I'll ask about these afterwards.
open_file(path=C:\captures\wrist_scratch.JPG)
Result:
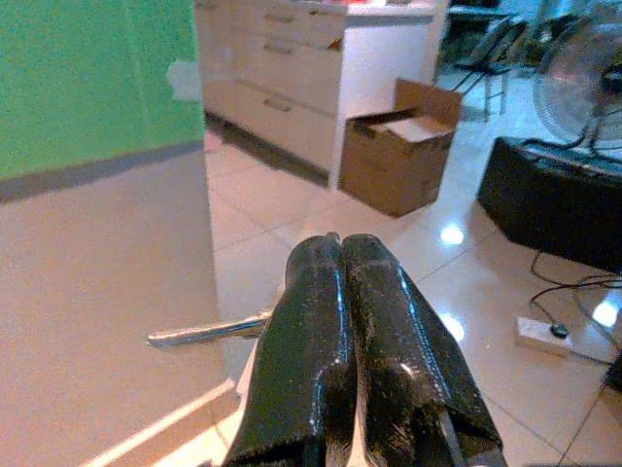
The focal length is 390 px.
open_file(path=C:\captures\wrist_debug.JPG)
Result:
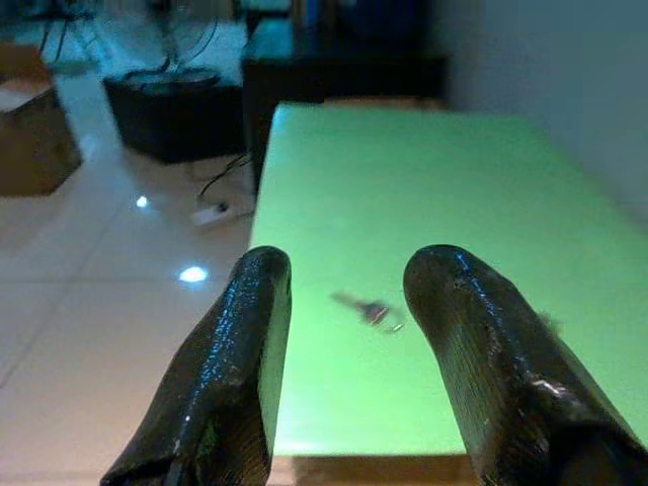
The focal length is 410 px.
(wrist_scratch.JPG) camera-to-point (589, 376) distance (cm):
94.1
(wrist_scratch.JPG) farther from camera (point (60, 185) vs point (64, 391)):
point (64, 391)
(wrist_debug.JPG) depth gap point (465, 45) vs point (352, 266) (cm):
51.3
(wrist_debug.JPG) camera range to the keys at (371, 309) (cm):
36.8
